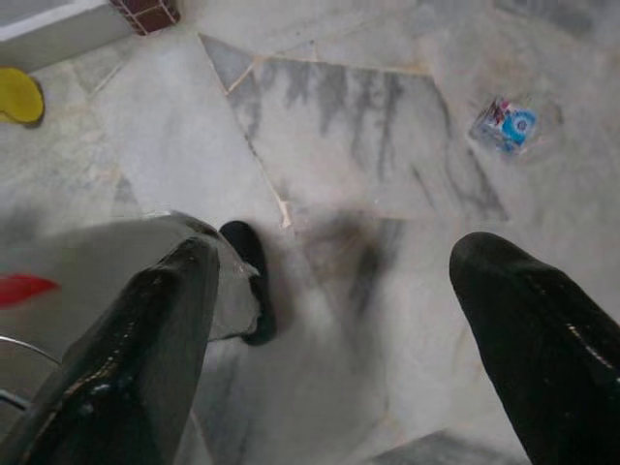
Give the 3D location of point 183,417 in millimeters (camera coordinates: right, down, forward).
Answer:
(-25, 37, 76)

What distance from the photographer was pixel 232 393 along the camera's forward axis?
2.017ft

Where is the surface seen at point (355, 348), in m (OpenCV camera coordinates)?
(0.072, 0.190, 0.618)

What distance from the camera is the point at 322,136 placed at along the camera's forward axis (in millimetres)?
630

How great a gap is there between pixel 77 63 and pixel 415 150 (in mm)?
563

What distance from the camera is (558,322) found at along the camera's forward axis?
0.207 feet

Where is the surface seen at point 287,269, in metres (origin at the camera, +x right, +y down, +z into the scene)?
(-0.036, 0.067, 0.626)

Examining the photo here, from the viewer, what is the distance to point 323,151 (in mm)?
629

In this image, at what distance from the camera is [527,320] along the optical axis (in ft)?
0.23

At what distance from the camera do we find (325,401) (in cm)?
61.6

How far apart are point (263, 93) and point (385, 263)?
33.5 centimetres

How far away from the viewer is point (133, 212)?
2.066 feet

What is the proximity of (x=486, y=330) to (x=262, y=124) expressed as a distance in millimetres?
588

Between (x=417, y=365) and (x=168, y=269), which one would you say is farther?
(x=417, y=365)

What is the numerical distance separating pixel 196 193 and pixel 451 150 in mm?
415

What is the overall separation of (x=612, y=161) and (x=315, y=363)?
0.56 meters

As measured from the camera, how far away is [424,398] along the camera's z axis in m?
0.61

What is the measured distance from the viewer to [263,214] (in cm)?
62.8

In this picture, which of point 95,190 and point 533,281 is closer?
point 533,281

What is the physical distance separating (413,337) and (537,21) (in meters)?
0.53
